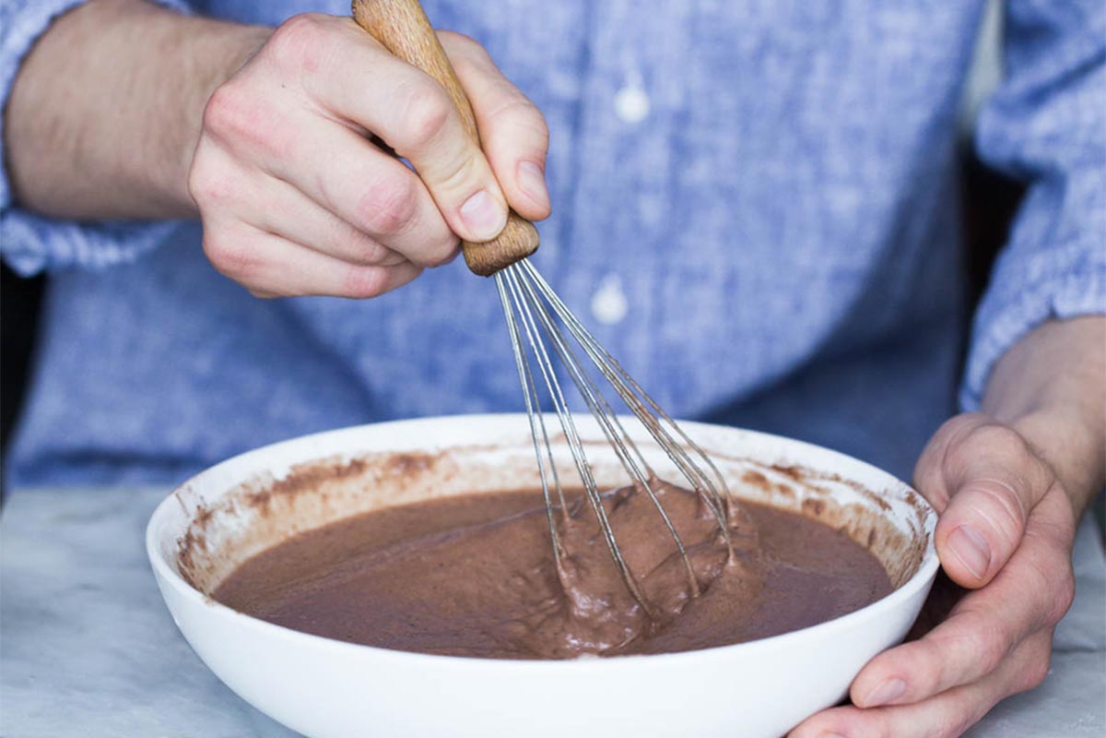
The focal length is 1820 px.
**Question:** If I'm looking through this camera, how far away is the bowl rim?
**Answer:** 478 mm

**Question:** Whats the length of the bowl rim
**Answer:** 215 mm

